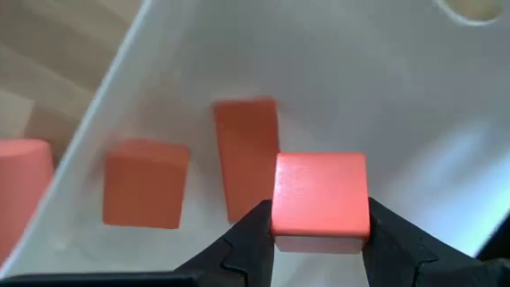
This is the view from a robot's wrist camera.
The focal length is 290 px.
| estimated width of the red block @ (320, 210) | 2.8 cm |
| distance the red block @ (320, 210) to the white tray @ (407, 86) | 12.4 cm |
| the white tray @ (407, 86) depth | 17.3 cm |
| the red block @ (320, 210) camera distance | 8.4 cm |
